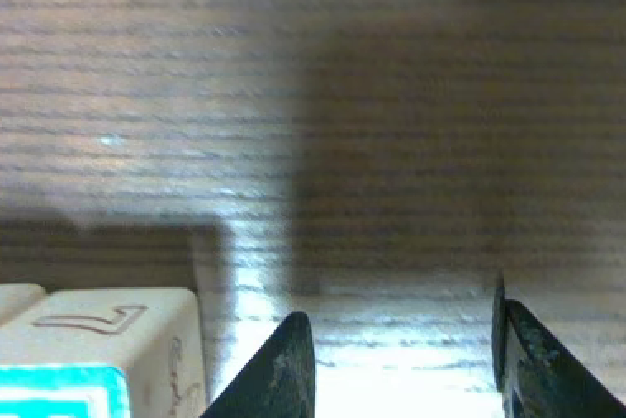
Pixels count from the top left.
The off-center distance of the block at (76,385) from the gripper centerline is 0.047 meters to the left.
